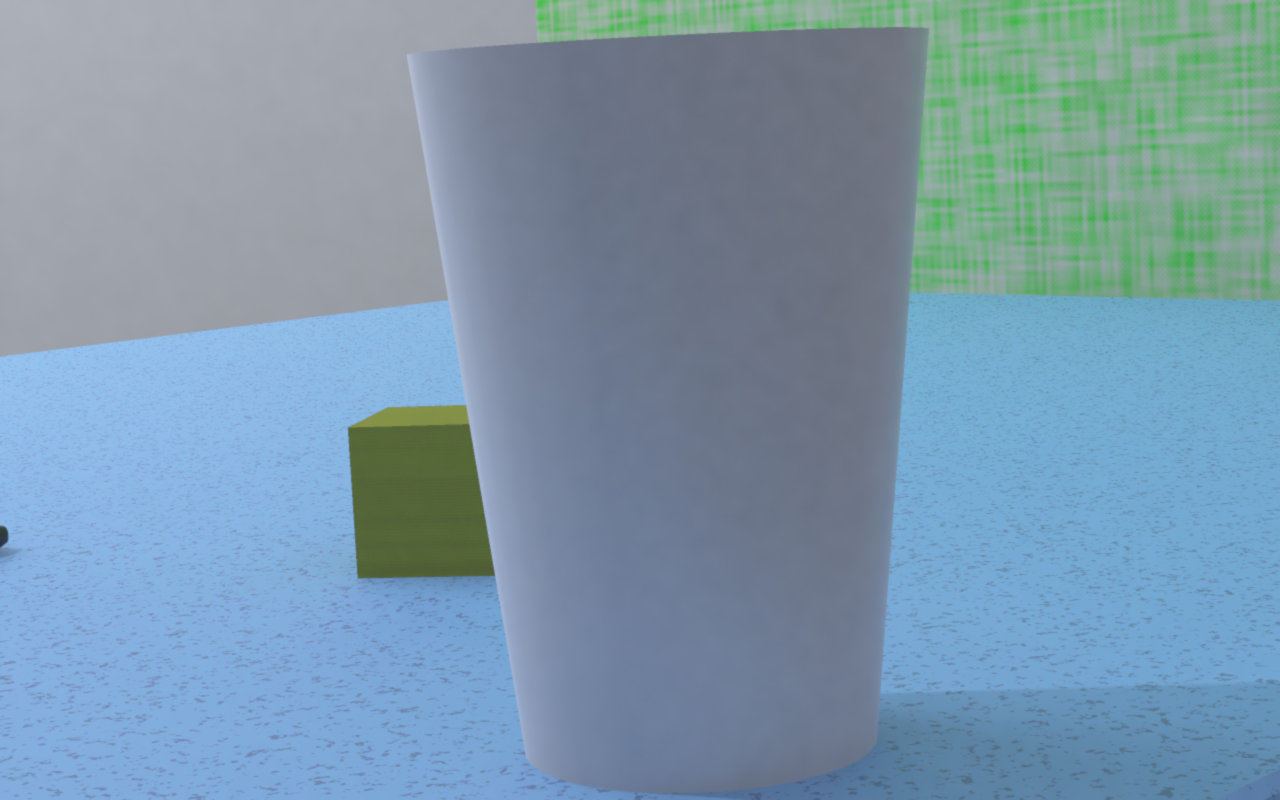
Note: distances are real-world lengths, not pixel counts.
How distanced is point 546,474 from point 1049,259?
2.548ft

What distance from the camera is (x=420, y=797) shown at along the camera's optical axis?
331mm

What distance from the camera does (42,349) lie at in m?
3.016

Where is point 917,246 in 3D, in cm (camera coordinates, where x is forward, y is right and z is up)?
(112.0, 13.1, 7.3)

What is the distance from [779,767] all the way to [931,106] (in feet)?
2.648

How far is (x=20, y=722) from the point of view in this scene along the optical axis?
1.262ft

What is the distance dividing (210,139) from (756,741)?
2750 millimetres

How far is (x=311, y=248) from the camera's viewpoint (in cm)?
301.3

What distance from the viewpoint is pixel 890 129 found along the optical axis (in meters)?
0.321

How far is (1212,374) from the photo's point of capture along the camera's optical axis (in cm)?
75.8

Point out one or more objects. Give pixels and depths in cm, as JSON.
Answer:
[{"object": "cup", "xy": [684, 383], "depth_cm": 31.3}]

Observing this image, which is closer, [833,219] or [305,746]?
[833,219]

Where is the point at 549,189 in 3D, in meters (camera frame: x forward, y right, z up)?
(0.311, -0.012, 0.028)

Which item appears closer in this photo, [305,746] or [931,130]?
[305,746]

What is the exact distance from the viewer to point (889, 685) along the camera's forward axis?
381 mm

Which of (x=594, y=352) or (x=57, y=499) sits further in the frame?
(x=57, y=499)

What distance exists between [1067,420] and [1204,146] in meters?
0.377

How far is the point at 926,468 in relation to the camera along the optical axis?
598 millimetres
